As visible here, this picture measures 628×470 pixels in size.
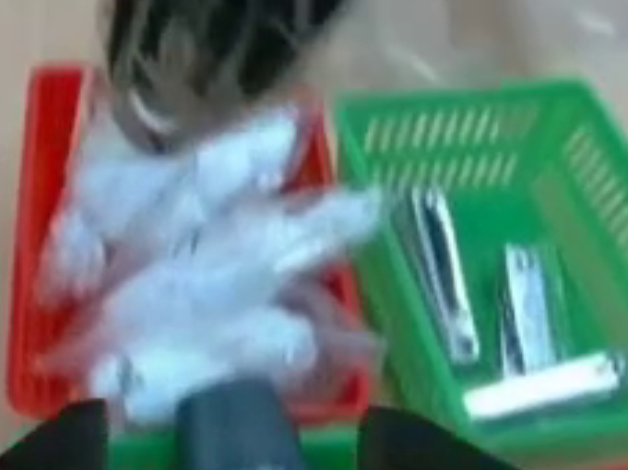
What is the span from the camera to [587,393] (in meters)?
0.35

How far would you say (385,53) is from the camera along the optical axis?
18.84 inches

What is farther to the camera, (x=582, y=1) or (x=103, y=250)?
(x=582, y=1)

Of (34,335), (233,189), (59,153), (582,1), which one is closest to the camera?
(34,335)

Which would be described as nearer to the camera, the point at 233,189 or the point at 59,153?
the point at 233,189

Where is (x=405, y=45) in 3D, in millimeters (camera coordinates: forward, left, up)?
(485, -44, 97)

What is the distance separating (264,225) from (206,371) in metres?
0.06

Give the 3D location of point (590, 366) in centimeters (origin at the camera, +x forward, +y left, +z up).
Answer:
(35.5, -10.0, -5.0)

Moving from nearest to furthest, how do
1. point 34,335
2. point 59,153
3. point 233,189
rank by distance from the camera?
point 34,335 → point 233,189 → point 59,153

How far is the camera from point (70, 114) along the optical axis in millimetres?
352

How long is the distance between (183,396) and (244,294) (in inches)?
1.69

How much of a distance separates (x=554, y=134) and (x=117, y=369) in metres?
0.23

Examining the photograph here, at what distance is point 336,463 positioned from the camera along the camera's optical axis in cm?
27.3

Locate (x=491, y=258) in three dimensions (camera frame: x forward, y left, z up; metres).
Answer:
(0.401, -0.073, -0.011)

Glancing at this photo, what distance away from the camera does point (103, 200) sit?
0.30 metres

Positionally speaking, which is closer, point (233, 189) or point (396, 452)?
point (396, 452)

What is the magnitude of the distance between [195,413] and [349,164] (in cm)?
13.6

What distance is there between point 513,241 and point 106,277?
0.19 meters

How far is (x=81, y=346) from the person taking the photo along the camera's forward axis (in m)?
0.28

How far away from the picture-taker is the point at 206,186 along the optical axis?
12.20 inches

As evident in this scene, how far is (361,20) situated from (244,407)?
0.29 metres

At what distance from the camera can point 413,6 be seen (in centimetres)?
50.8

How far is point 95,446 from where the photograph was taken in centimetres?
8.8
